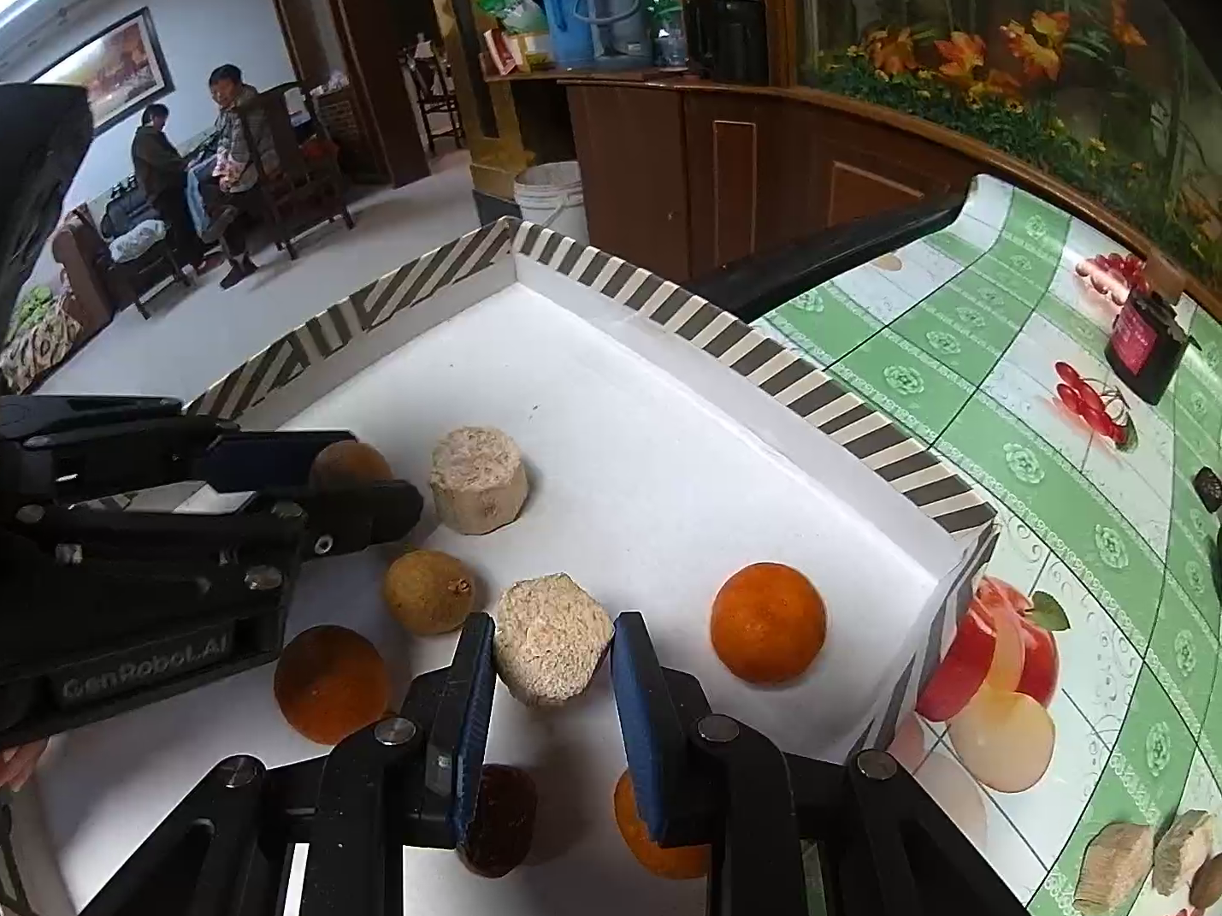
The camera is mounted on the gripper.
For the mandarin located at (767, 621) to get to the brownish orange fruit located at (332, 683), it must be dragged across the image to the left.
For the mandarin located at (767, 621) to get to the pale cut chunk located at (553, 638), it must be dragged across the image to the left.
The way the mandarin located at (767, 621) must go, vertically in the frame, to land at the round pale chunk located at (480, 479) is up.
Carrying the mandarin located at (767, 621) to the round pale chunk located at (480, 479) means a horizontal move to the left in the frame.
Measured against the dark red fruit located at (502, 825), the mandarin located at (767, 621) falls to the right in the image.
